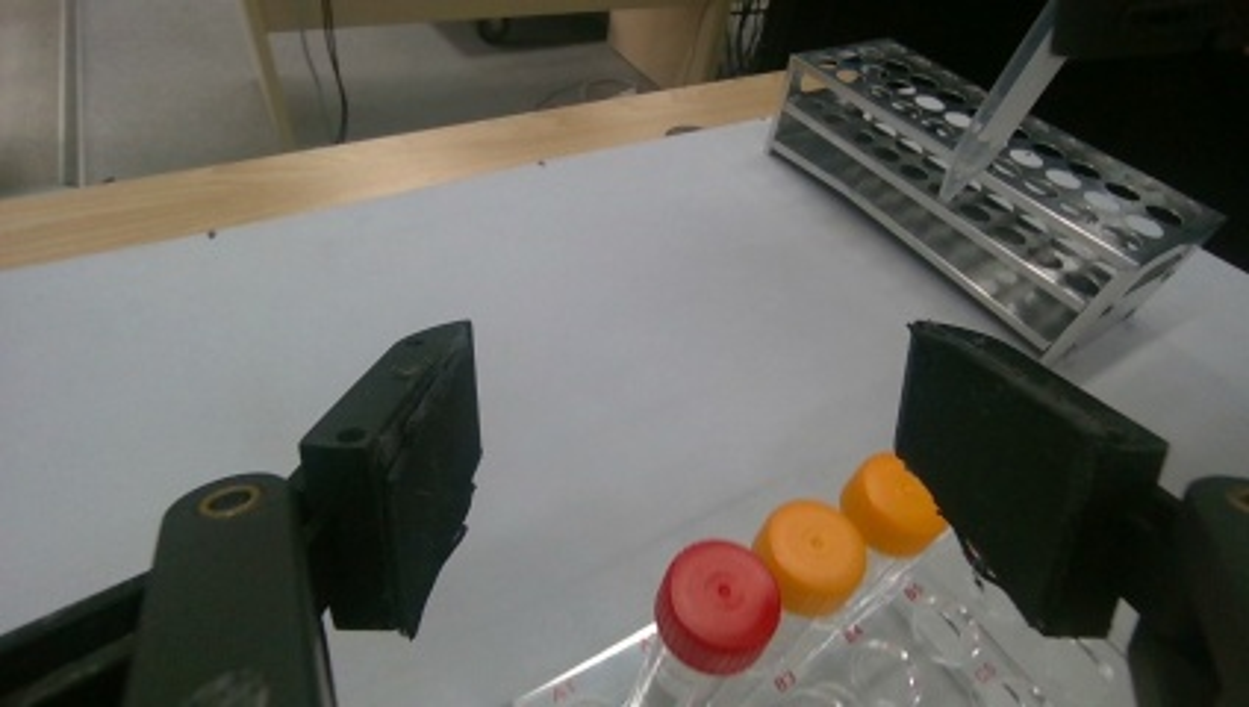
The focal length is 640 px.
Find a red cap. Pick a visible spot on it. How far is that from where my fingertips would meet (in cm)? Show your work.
Where the fingertips would meet: at (678, 396), depth ≈ 11.4 cm
Red cap: at (717, 602), depth ≈ 11.0 cm
Forward = object depth − fingertip depth = 11.0 − 11.4 = -0.4 cm
Right of the fingertips ≈ 0.7 cm
Down from the fingertips ≈ 3.6 cm
Straight-line distance = √(forward² + right² + down²) = √((-0.4)² + 0.7² + 3.6²) = 3.7 cm
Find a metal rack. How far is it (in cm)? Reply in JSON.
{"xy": [1064, 234], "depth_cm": 32.3}
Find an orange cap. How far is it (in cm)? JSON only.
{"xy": [808, 540], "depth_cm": 12.5}
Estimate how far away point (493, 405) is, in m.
0.290
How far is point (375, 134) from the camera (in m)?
1.706
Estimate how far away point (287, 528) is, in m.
0.060
